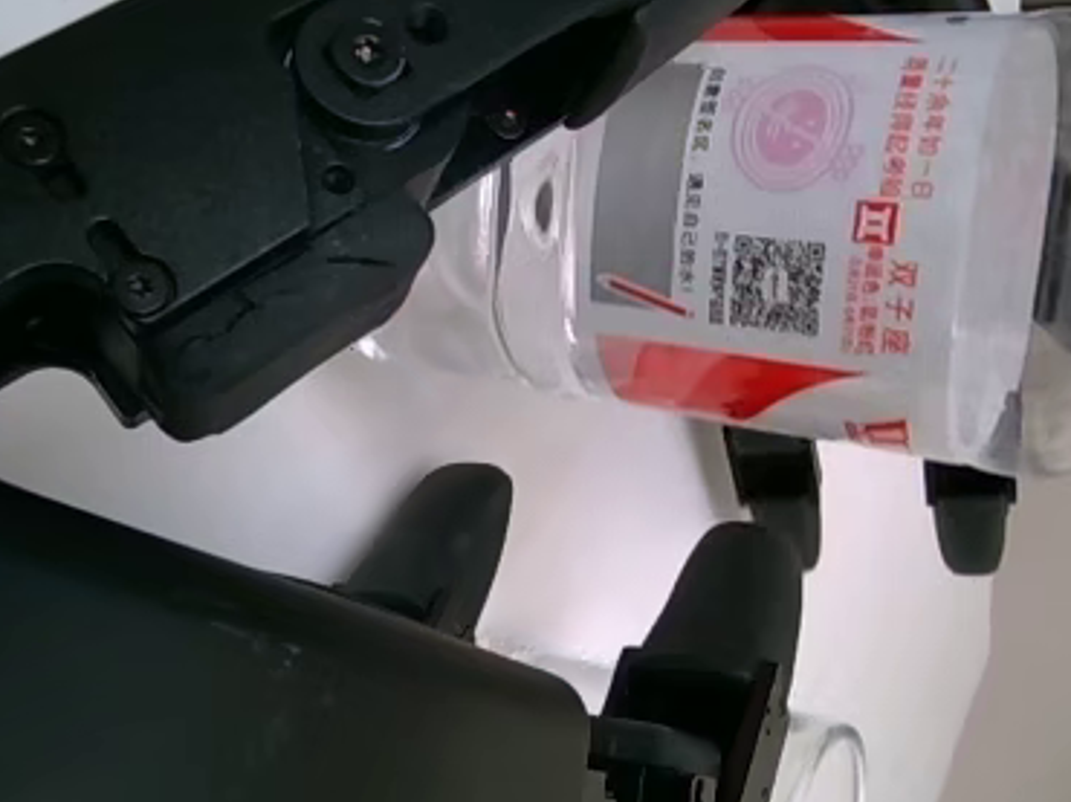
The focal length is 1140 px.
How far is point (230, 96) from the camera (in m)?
0.07
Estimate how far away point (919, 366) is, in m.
0.12
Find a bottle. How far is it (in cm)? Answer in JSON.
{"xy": [1014, 247], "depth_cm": 11.2}
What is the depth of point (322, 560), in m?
0.21
